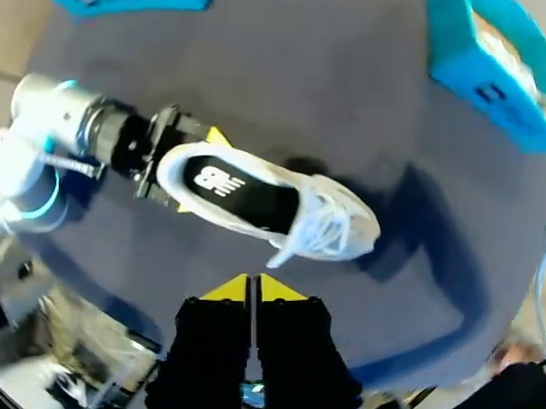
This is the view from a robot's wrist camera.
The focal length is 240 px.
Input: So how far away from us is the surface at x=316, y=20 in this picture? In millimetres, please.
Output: 298 millimetres
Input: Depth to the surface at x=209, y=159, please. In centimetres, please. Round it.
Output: 29 centimetres
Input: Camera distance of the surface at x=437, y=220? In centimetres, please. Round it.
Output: 34 centimetres
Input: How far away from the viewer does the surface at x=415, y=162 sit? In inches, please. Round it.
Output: 13 inches
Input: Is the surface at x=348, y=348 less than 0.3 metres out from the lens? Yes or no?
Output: No
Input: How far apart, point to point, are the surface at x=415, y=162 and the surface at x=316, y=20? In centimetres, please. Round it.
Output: 28 centimetres
